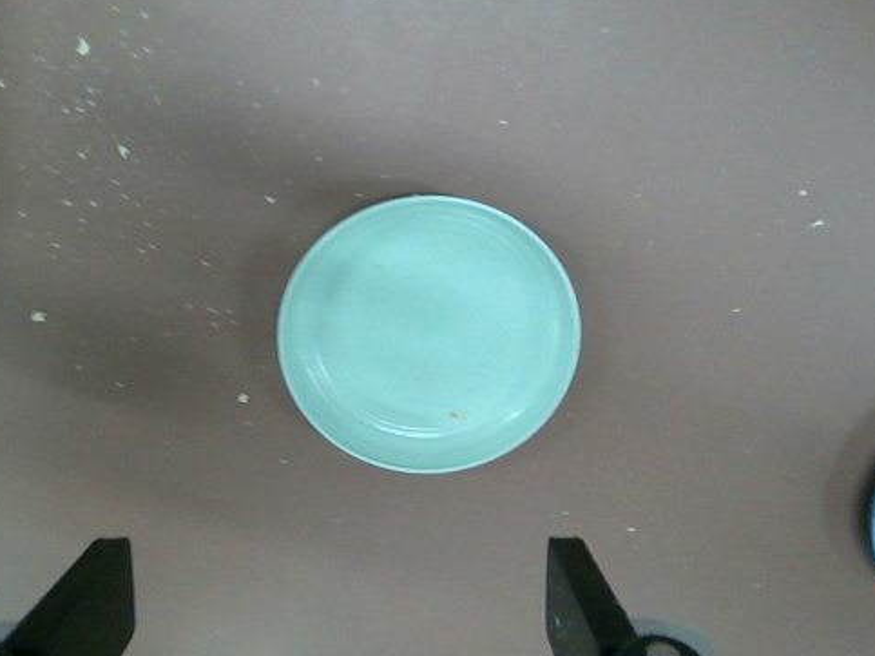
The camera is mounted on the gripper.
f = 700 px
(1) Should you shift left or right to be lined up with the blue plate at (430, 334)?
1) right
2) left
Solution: 1)
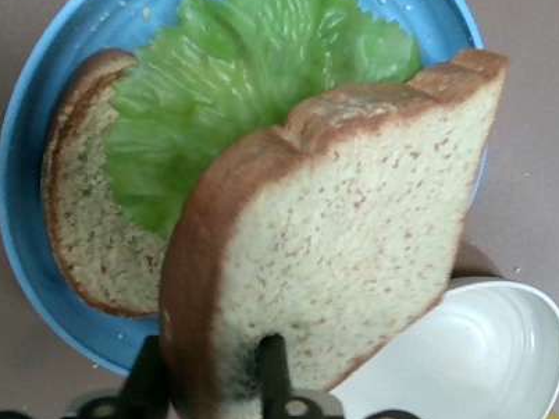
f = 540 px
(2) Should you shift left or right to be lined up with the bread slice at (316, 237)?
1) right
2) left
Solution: 1)
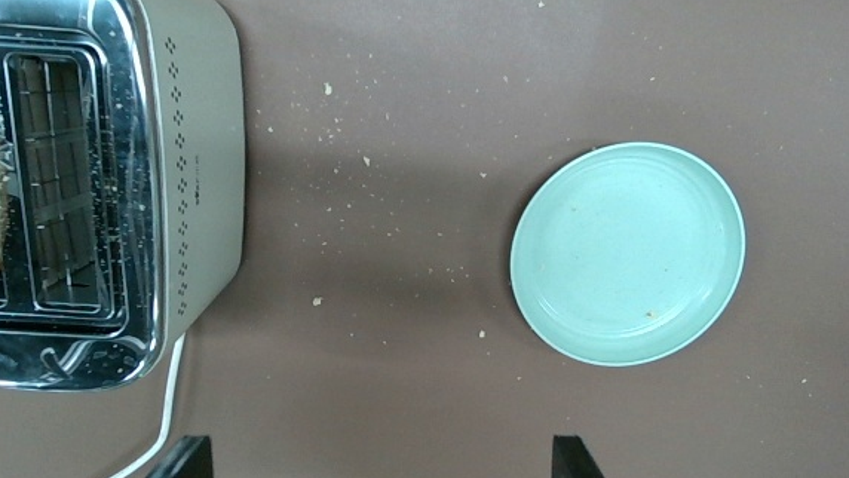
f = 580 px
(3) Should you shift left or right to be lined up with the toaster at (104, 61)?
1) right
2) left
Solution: 2)
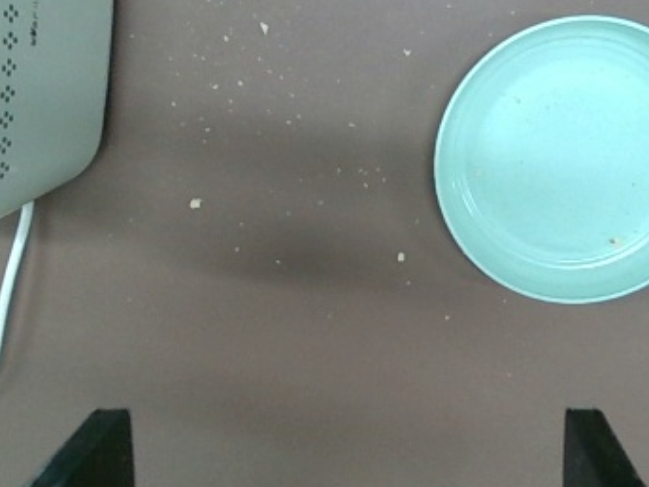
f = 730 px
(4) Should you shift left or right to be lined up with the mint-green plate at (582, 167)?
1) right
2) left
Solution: 1)
